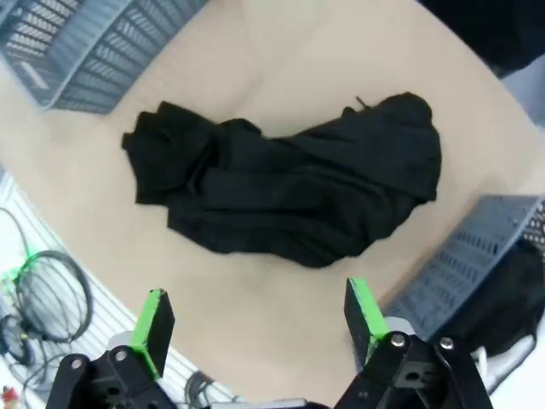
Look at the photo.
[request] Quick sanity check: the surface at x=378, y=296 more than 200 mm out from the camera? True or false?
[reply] True
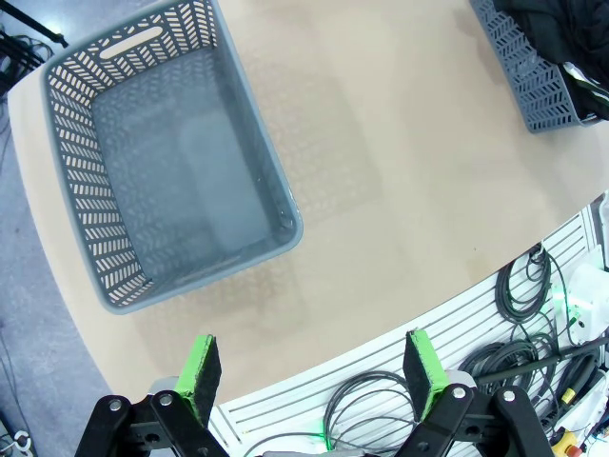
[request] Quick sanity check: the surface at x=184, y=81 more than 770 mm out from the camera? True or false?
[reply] False
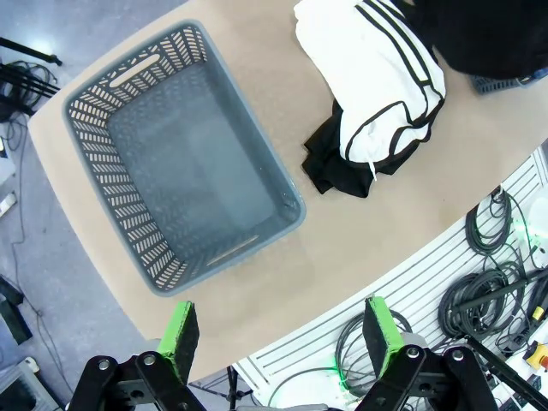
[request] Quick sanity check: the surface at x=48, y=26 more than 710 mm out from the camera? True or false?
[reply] True
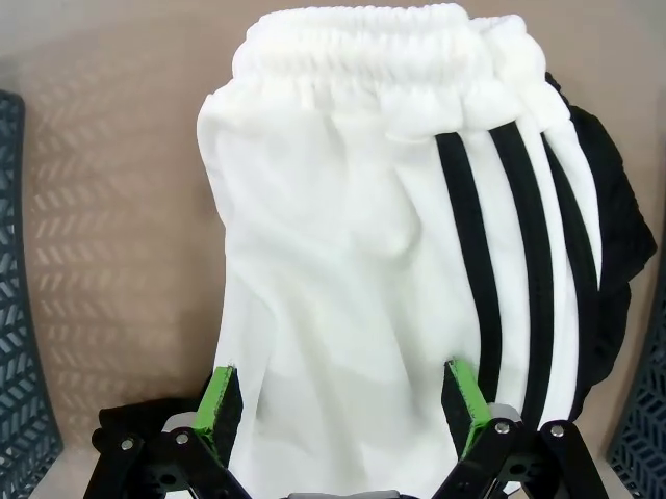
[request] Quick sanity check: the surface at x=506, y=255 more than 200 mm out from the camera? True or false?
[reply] False
